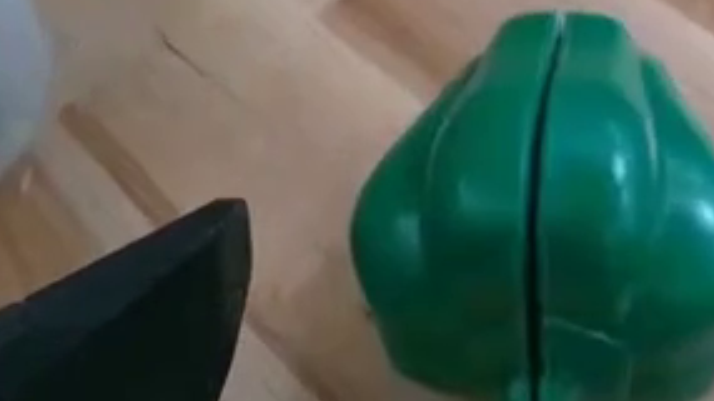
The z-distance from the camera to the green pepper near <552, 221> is 8 cm.
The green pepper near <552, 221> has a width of 5 cm.
